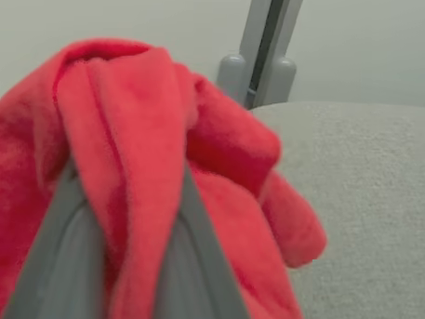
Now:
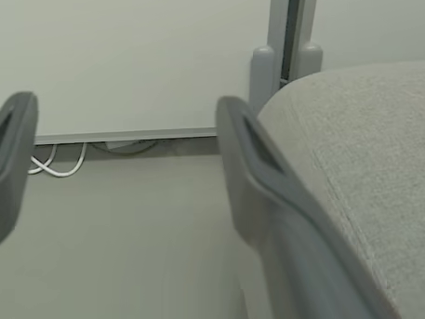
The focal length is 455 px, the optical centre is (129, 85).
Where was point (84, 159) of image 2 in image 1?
hidden
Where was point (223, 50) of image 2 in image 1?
[191, 52]
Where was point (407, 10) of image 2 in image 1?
[392, 38]
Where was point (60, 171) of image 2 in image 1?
hidden
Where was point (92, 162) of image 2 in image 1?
hidden
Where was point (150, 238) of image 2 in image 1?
hidden
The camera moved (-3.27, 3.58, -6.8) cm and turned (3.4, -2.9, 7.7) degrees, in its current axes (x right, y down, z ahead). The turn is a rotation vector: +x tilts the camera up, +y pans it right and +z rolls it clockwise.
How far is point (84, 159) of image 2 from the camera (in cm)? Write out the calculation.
Match in image 1: hidden, so can't triangulate
Estimated depth ≈ 92.3 cm
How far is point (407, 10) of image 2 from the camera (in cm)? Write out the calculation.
Match in image 1: (392, 38)
Lens distortion: small
Corrected for the turn = (392, 38) rotated by (-3.4, 2.9, -7.7) degrees = (415, 27)
Disparity in y = 27 - 10 = 17 px
Pixels from centre = 27 - 85 = -58 px
Depth = (focal length × move down - pixels from centre × move ahead) / disparity = (455 × 3.58 - (-58) × (-6.8)) / 17 = (1628.9 - 394.4) / 17 = 1234.5 / 17 = 72.6 cm
